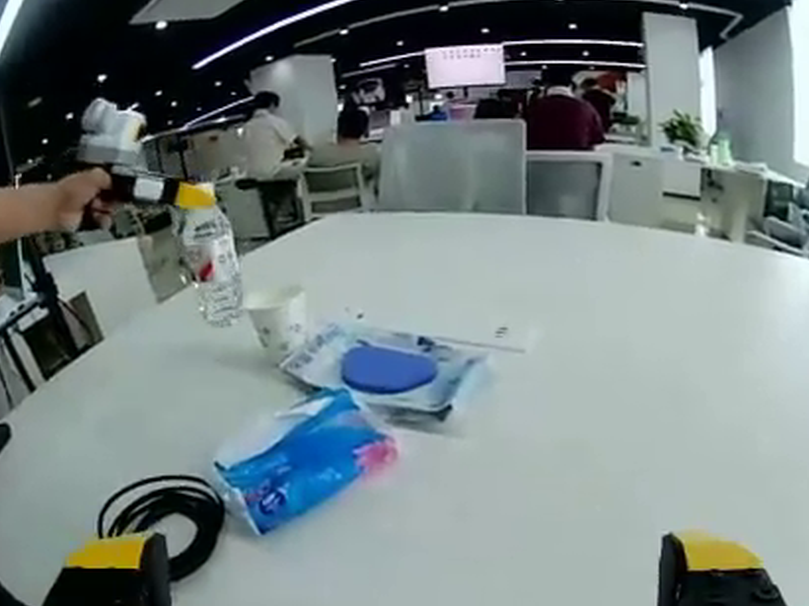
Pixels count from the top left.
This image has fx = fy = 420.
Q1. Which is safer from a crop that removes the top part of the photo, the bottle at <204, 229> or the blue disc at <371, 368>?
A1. The blue disc

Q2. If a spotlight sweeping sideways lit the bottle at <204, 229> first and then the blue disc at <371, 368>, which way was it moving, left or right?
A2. Right

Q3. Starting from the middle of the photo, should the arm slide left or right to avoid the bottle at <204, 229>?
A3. Right

